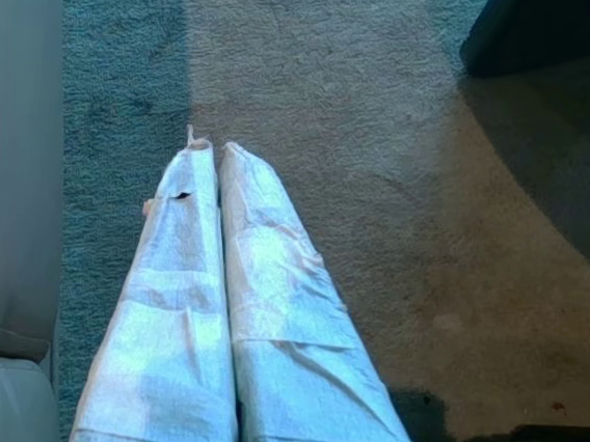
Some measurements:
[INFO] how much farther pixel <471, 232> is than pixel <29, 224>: 42 centimetres
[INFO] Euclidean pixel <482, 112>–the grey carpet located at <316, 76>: 18 centimetres
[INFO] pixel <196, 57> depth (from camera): 72 centimetres
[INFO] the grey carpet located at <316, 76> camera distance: 74 centimetres
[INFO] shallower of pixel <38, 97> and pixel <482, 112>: Pixel <38, 97>
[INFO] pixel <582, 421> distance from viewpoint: 71 centimetres
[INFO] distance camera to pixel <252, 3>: 75 centimetres
